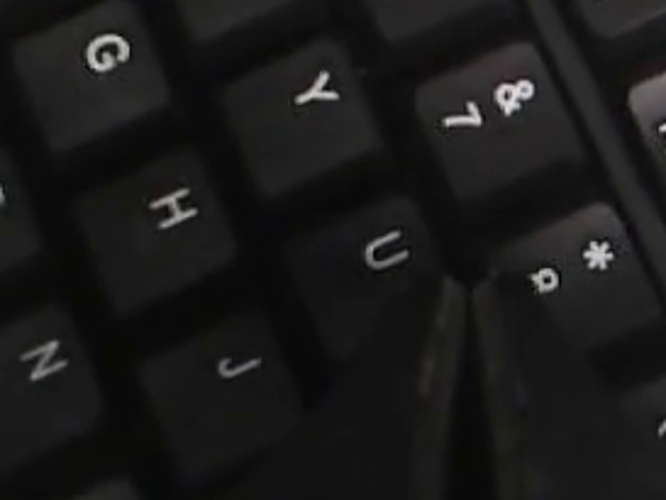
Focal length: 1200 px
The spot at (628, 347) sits 124 mm from the camera.
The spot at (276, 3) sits 131 mm from the camera.
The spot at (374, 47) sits 130 mm from the camera.
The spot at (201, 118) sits 134 mm from the camera.
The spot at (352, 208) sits 130 mm from the camera.
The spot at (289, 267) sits 130 mm from the camera.
